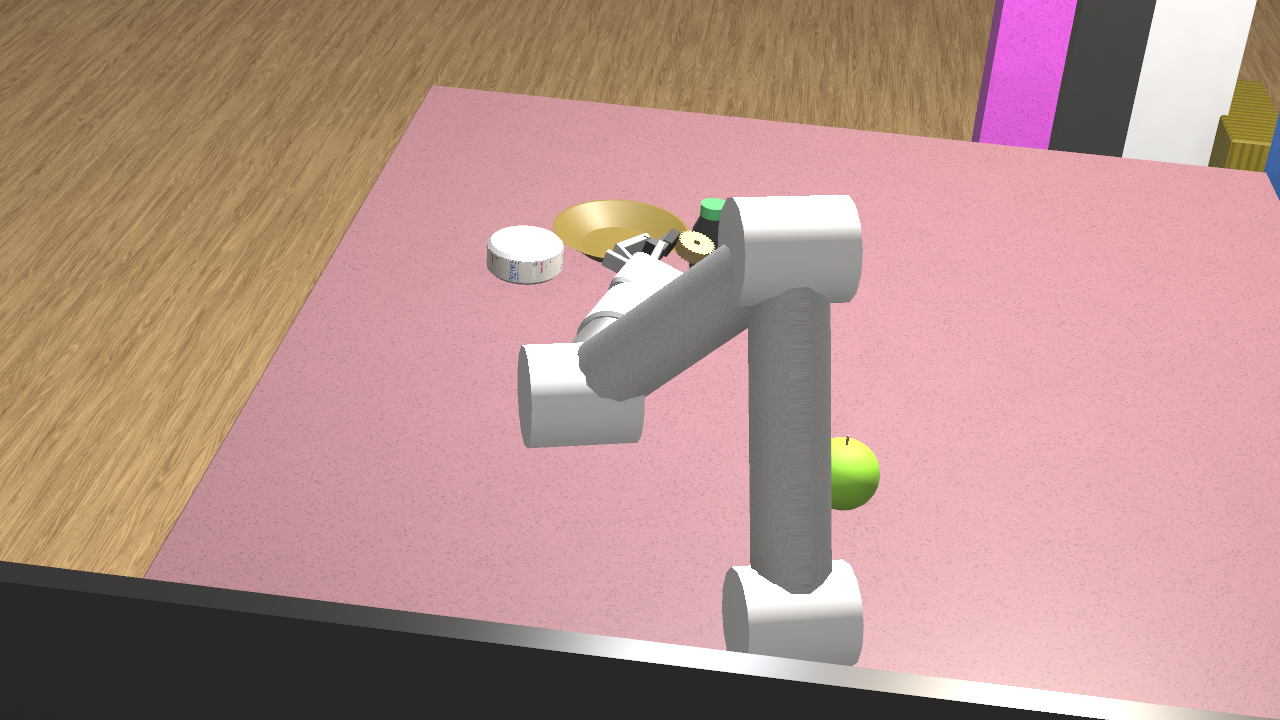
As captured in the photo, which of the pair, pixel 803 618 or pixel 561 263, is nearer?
pixel 803 618

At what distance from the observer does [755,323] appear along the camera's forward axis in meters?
1.282

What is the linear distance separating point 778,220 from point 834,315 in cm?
70.7

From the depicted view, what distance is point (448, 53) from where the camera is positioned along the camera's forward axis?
4810 millimetres

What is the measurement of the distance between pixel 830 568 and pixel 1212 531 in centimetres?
50.9

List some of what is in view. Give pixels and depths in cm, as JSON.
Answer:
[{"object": "gear", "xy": [693, 246], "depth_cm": 157.1}]

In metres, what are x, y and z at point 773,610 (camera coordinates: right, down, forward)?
(0.096, 0.181, 1.283)

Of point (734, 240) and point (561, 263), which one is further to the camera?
point (561, 263)

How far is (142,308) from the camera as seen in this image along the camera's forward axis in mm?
3502

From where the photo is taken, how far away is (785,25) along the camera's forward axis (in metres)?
5.184

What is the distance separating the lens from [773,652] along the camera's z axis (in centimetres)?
128.6

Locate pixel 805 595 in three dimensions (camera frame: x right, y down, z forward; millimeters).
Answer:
(120, 171, 1292)

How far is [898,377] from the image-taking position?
1.844 meters

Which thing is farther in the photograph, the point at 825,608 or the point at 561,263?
the point at 561,263

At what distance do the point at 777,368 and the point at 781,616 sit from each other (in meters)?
0.180

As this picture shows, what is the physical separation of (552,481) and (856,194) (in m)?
0.761

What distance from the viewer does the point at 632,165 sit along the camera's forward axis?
2.262 metres

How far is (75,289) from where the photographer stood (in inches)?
139.76
